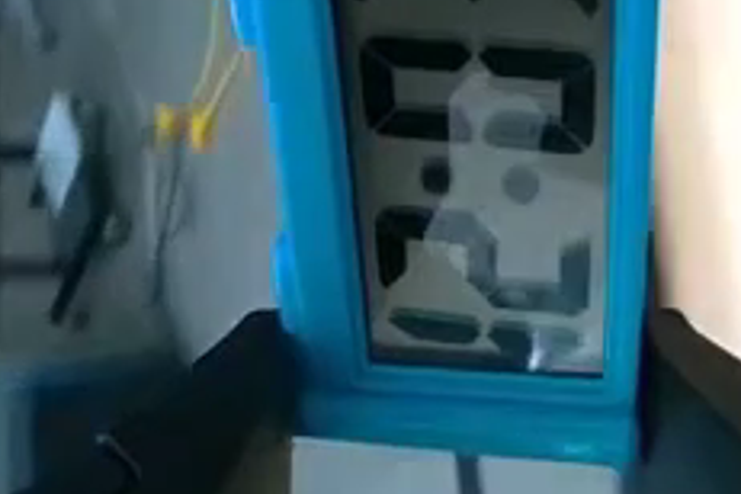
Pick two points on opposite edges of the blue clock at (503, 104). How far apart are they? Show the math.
Actual span ≈ 3.0 cm
Edges: (267, 104), (652, 104)
Apparent span = 652 - 267 = 385 px
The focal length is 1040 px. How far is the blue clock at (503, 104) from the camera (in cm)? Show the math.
Distance from the camera = focal length × actual span / apparent span = 1040 × 3.0 / 385 = 8.1 cm
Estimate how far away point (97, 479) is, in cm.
6.8
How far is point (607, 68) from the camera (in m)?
0.080
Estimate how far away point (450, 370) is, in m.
0.096
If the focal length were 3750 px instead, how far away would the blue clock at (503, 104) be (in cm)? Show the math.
Distance from the camera = focal length × actual span / apparent span = 3750 × 3.0 / 385 = 29.2 cm
